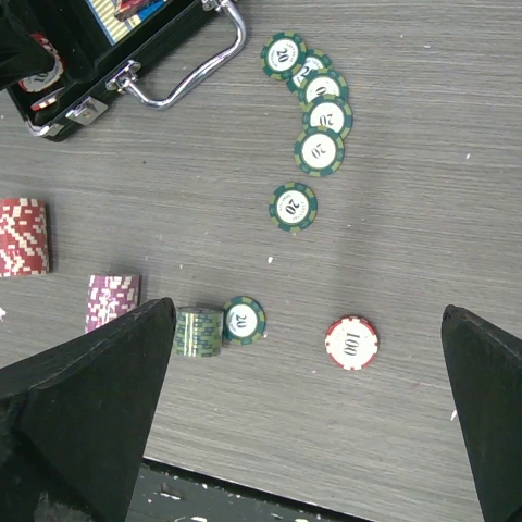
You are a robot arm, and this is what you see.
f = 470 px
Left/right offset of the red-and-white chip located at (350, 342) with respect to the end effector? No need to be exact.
Right 3 centimeters.

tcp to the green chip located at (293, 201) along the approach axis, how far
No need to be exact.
20 centimeters.

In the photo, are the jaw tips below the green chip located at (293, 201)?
Yes.

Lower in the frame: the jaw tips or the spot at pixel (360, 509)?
The spot at pixel (360, 509).

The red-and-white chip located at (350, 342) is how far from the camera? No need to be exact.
36 centimeters.

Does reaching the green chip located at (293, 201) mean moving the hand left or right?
Left.

